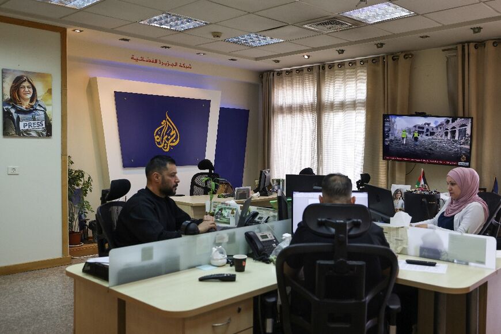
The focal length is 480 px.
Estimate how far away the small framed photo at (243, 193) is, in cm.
651.6
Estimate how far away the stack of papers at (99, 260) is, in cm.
285.5
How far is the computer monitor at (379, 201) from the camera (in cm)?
403.1
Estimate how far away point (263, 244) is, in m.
3.28
